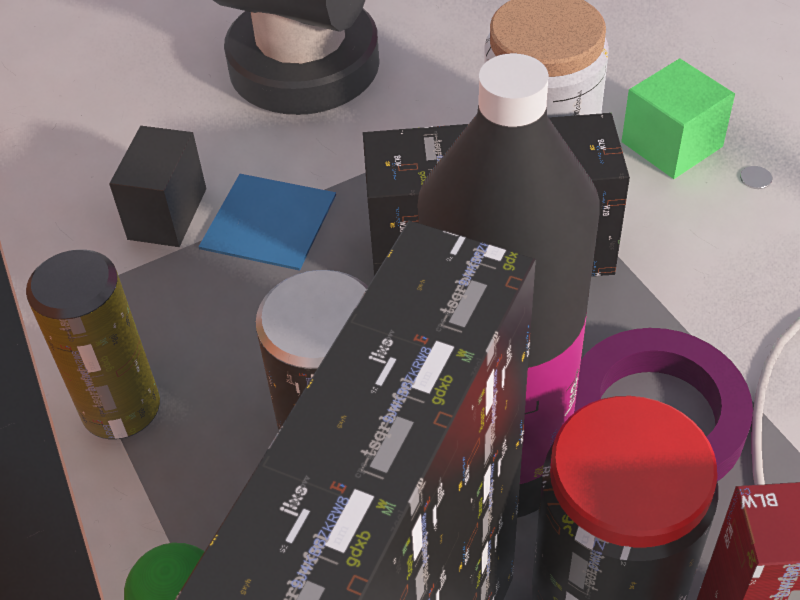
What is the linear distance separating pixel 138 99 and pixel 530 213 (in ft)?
1.81

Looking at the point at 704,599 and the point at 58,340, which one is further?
the point at 58,340

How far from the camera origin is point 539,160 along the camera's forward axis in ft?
1.72

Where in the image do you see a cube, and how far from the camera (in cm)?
[677, 117], 86.4 cm

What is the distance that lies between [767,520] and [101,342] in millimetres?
388

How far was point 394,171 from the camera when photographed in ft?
2.55

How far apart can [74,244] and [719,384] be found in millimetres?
479

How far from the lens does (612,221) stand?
2.616ft

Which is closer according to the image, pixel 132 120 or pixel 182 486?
pixel 182 486

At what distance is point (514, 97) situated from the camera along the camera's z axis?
50.0cm

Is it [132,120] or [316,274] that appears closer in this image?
[316,274]

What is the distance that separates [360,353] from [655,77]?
52.8cm

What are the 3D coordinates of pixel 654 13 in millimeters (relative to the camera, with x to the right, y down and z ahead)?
(224, -252, 1033)

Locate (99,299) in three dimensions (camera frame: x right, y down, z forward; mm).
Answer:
(-172, 0, 673)

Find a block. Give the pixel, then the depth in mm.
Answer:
(158, 186), 834 mm

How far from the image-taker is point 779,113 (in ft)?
3.10

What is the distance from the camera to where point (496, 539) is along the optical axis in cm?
59.7

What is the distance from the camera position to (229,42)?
38.43 inches

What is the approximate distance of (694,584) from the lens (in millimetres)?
688
